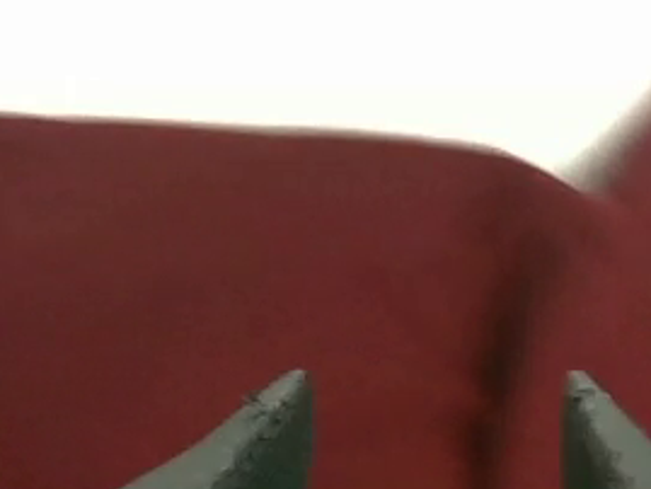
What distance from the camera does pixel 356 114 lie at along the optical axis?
0.286 meters

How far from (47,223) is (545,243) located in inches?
6.05

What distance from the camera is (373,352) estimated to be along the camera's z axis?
0.992ft

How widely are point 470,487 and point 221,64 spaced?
16.4 cm

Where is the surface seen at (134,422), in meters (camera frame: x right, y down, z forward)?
(-0.054, 0.052, 0.283)

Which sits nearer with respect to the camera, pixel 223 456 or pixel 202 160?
pixel 223 456

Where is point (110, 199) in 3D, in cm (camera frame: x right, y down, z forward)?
(-5.7, -1.2, 26.9)

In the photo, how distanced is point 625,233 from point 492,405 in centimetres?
7.7

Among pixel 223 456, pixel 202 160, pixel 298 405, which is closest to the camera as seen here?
pixel 223 456

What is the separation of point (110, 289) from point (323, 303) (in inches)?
2.44

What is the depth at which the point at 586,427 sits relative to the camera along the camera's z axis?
4.47 inches

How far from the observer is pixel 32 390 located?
27.3 cm

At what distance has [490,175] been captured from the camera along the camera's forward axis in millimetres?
302

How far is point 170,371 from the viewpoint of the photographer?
0.283 metres

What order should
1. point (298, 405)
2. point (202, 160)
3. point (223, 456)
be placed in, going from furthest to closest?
1. point (202, 160)
2. point (298, 405)
3. point (223, 456)

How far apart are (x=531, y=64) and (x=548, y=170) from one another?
3.6 cm

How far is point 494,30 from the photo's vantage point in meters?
0.294

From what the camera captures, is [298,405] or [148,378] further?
[148,378]

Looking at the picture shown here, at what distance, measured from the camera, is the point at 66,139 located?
26.2 centimetres

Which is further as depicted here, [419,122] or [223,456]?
[419,122]

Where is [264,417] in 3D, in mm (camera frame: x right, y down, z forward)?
(-7, 22, 122)

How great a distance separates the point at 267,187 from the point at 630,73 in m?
0.131

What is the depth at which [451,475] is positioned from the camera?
1.052 feet
